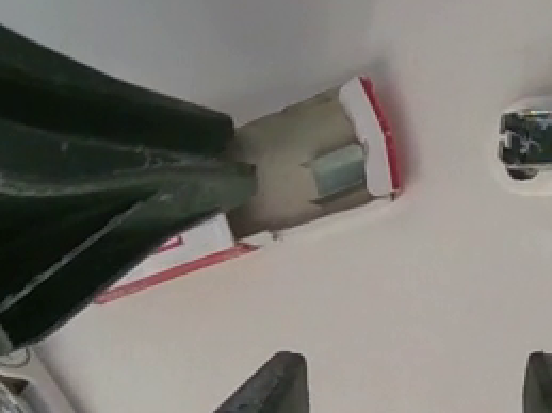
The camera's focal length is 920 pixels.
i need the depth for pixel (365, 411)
0.272 m.
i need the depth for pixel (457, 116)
0.266 m.
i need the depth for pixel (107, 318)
0.337 m.
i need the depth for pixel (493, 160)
0.257 m.
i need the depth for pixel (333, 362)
0.281 m.
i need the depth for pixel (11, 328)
0.240 m.
